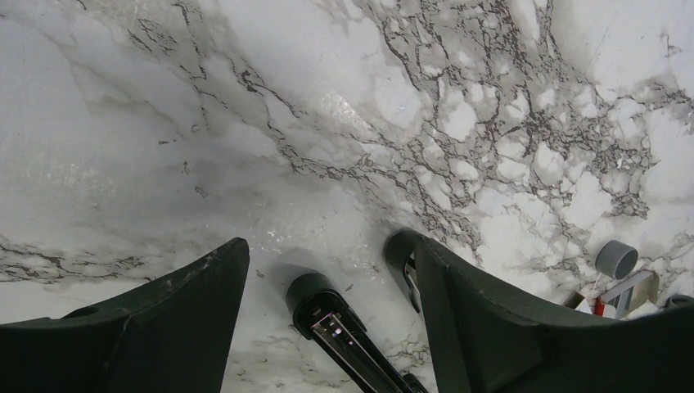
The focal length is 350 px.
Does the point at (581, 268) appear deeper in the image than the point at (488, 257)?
yep
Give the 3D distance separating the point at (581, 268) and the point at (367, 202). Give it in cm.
It comes to 23.6 cm.
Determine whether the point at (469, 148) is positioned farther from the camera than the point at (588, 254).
nope
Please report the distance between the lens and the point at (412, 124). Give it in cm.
The camera is 19.2 cm from the point at (412, 124).
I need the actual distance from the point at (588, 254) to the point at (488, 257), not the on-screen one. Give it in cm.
It comes to 12.2 cm.
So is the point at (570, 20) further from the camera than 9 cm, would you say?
yep
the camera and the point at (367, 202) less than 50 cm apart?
yep
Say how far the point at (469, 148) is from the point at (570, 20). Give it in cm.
9.8 cm
